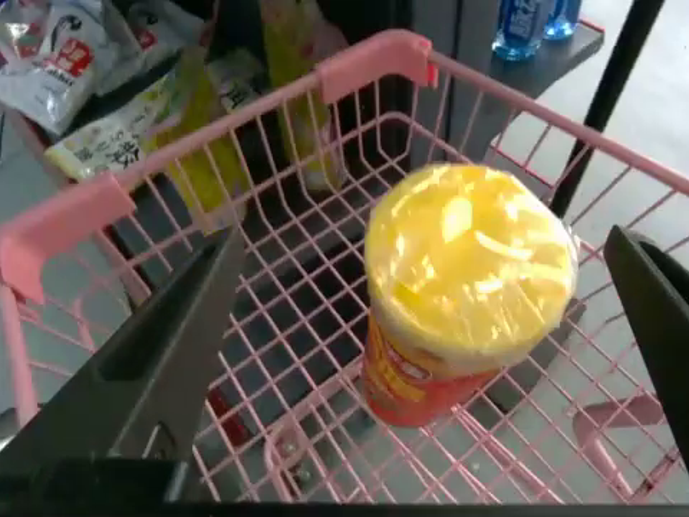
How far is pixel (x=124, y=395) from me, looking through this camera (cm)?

8 cm

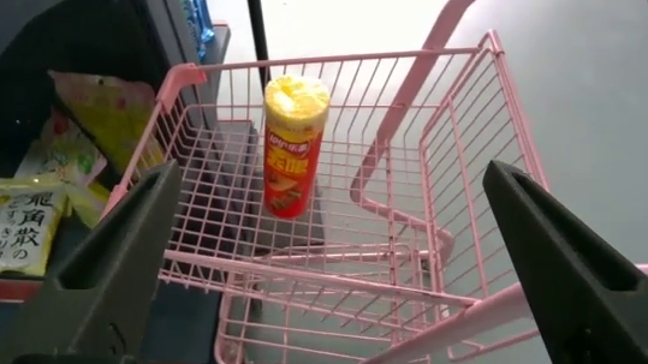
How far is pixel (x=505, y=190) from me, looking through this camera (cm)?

11 cm

